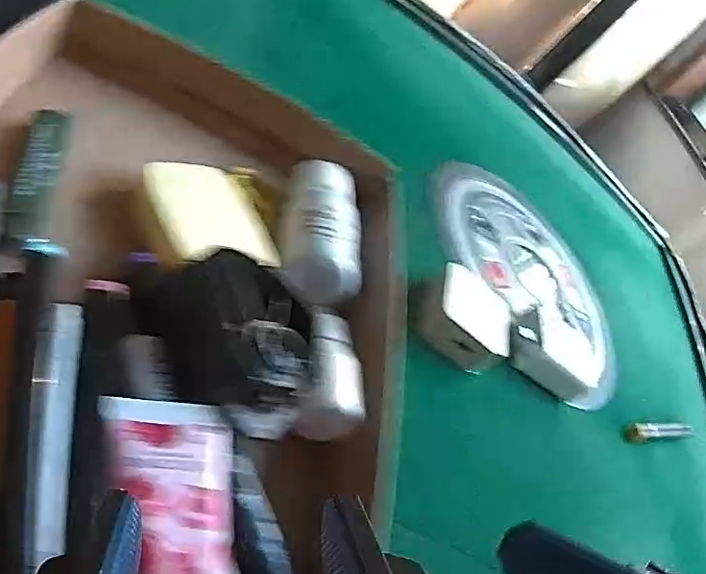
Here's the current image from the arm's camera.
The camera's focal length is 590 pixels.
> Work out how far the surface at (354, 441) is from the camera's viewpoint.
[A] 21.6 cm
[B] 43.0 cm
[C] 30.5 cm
A
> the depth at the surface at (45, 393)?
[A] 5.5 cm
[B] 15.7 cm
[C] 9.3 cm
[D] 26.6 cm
B
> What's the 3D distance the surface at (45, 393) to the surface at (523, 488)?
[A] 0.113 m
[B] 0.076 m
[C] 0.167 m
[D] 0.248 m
D
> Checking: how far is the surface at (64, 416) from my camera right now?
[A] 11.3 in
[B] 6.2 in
B
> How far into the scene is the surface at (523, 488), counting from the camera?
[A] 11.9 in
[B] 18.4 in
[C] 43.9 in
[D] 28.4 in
A
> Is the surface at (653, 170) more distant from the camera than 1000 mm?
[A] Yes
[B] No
A
